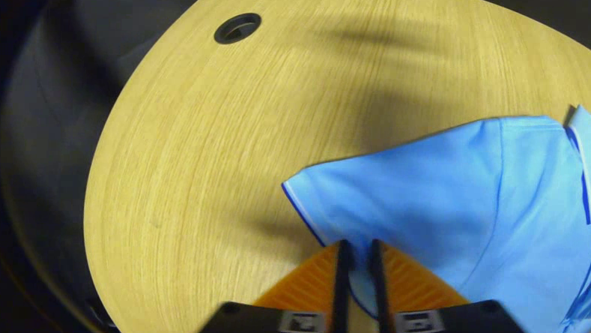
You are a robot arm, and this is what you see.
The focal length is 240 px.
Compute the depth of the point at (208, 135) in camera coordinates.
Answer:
Approximately 19.8 cm.
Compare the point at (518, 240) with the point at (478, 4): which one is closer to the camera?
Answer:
The point at (518, 240), by the look of it.
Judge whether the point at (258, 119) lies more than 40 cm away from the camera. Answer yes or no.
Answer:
no
